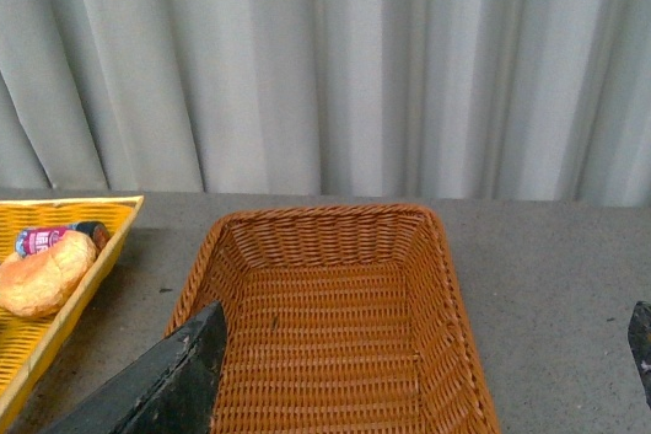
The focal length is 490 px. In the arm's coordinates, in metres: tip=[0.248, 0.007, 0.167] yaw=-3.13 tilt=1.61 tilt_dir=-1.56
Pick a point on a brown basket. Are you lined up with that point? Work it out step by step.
Brown basket: at (354, 387)
Going straight down, the gripper lands: below the image
Error right in the image ≈ -0.034 m
Error up in the image ≈ 0.212 m
Image right, in the arm's axes = (cos(yaw), sin(yaw)) = (cos(-3.13), sin(-3.13)) = (-1.000, -0.012)
Image up, in the arm's axes = (-sin(yaw), cos(yaw)) = (0.012, -1.000)
Move = error right × image right + error up × image up = -0.034 × (-1.000, -0.012) + 0.212 × (0.012, -1.000) = (0.037, -0.212) m
Target = tip + move = (0.248, 0.007) + (0.037, -0.212) = (0.285, -0.205) m
Distance to move = √(0.037² + (-0.212)²) = 0.215 m
Lined up (within 0.02 m)? 0.215 ≥ 0.02, so no
